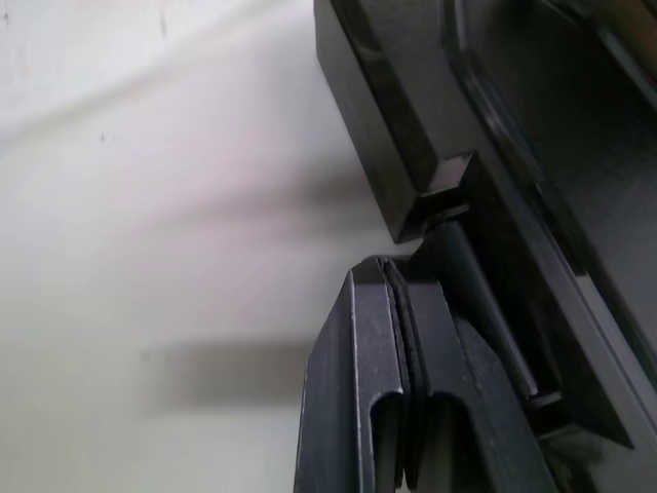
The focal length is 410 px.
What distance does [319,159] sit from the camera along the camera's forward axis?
11.1 centimetres

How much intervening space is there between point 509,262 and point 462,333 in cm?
1.5

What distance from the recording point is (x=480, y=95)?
7.5 cm

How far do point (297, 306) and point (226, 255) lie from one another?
0.022 m

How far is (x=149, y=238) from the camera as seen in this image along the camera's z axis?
105 millimetres

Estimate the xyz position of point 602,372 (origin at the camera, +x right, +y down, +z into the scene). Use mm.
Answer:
(42, 19, 61)

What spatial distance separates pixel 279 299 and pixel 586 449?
0.066 metres

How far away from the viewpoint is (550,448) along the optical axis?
0.066 meters

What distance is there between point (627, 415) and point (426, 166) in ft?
0.162

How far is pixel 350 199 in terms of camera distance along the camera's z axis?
0.108m

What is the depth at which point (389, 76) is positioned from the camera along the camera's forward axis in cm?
8.0

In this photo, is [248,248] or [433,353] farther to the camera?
[248,248]

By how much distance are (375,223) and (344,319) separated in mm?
43

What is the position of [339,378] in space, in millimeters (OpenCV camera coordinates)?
(2, 20, 60)

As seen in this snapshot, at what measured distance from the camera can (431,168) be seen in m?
0.073

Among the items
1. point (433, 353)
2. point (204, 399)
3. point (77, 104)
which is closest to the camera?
point (433, 353)

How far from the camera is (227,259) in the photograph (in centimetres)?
10.2

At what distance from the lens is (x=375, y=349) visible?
63 millimetres

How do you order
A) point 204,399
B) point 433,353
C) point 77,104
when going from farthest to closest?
point 77,104 > point 204,399 > point 433,353

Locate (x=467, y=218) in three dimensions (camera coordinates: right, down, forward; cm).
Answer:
(2.8, -0.5, 7.9)

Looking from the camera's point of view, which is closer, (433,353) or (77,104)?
(433,353)

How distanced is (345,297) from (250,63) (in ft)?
0.286

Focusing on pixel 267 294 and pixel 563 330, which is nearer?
pixel 563 330
